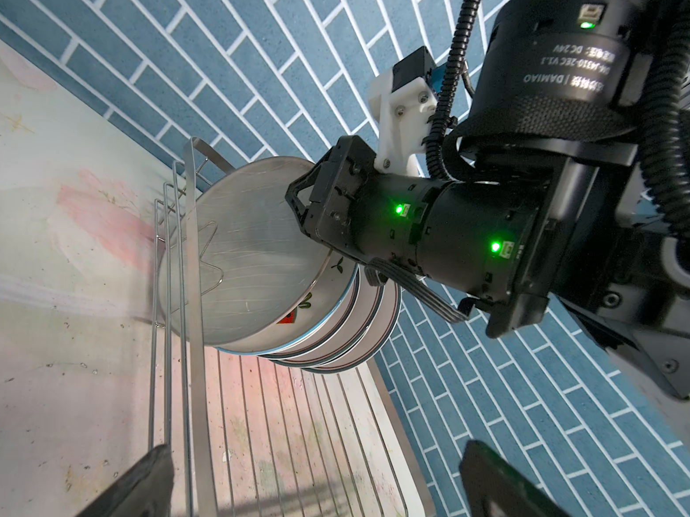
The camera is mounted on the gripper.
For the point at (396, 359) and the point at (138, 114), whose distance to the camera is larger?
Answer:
the point at (396, 359)
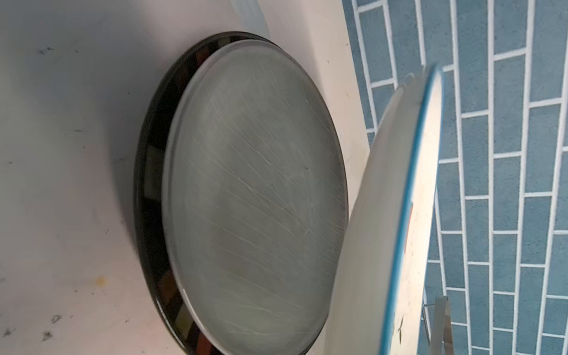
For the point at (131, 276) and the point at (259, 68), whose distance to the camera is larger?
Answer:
the point at (259, 68)
